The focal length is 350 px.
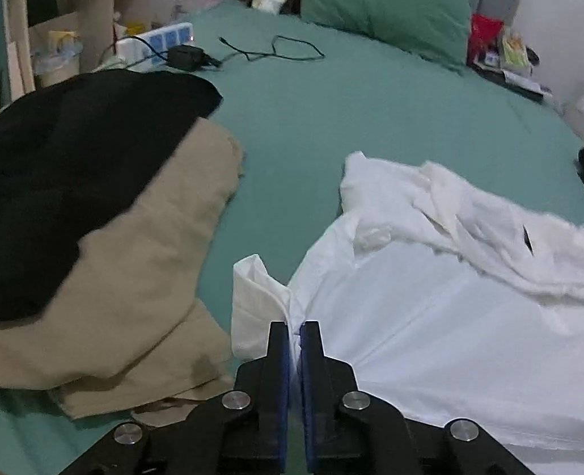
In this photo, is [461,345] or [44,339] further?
[461,345]

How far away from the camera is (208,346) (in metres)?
0.226

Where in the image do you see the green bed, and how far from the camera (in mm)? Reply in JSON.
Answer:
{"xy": [324, 123], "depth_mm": 520}

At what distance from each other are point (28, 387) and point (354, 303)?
237mm

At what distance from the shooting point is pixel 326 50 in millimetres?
842

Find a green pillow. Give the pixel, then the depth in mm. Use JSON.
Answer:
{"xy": [381, 5], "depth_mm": 1005}

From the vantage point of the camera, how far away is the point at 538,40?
1.497 meters

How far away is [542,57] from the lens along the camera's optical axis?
1.568 metres

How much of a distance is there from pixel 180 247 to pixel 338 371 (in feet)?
0.629

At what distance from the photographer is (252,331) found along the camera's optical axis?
0.158m

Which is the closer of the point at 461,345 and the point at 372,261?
the point at 461,345

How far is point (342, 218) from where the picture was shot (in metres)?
0.327

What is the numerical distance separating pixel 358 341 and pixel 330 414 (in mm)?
177

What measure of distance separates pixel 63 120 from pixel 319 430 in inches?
13.53

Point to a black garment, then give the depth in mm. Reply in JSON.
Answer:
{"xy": [42, 187], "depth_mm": 206}

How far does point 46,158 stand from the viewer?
233 millimetres

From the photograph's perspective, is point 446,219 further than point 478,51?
No

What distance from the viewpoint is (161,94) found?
1.028 feet

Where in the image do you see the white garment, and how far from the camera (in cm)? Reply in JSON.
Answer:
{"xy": [456, 322], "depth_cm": 27.6}

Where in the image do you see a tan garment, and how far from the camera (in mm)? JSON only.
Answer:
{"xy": [70, 322], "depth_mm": 167}

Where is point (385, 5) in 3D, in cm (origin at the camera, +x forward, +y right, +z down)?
(100.4, 32.6, -81.1)

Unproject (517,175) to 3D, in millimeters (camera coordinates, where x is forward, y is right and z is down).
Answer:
(561, 430, -119)
